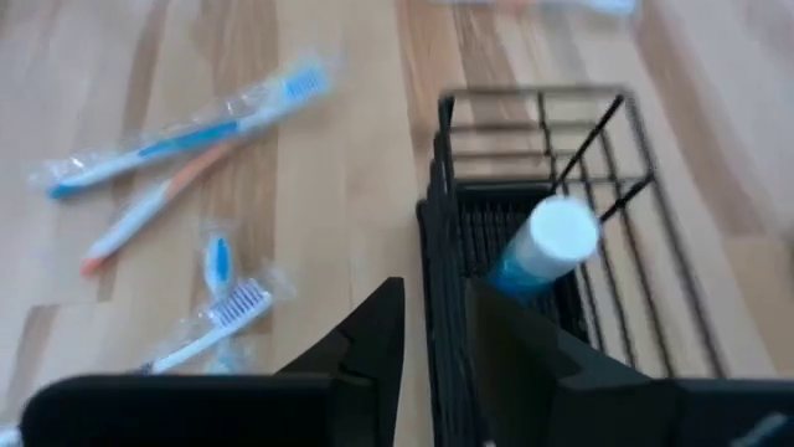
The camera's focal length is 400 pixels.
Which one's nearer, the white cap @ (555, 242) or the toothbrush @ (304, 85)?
The white cap
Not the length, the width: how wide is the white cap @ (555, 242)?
~2.9 centimeters
